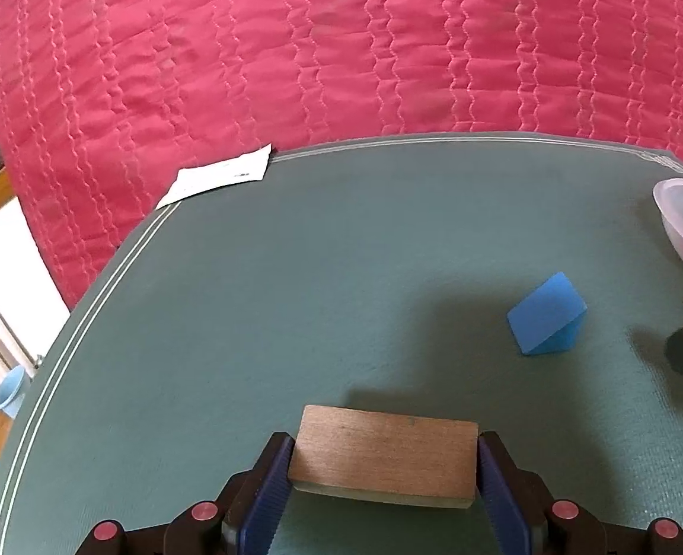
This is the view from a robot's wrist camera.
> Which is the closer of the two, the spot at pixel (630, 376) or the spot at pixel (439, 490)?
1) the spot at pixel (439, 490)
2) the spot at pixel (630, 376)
1)
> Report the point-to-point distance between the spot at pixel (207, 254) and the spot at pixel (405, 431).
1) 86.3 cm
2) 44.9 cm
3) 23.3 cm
3)
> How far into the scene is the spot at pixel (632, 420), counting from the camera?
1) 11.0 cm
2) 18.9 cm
1)
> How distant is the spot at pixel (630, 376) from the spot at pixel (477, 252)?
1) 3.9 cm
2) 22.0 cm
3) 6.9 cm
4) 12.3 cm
4)
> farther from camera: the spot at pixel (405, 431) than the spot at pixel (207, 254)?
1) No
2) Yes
1)
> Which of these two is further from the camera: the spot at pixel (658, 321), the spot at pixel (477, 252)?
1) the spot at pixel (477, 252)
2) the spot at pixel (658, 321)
1)
